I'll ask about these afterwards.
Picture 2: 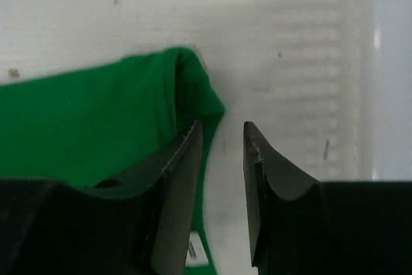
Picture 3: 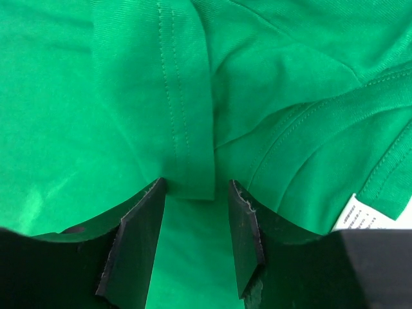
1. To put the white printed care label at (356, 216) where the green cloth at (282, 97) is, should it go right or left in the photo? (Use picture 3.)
left
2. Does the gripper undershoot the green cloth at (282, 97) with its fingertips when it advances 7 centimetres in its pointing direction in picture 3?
No.
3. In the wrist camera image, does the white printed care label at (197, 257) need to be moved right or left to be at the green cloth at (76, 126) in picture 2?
left
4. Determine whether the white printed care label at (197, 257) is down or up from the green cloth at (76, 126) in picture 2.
down
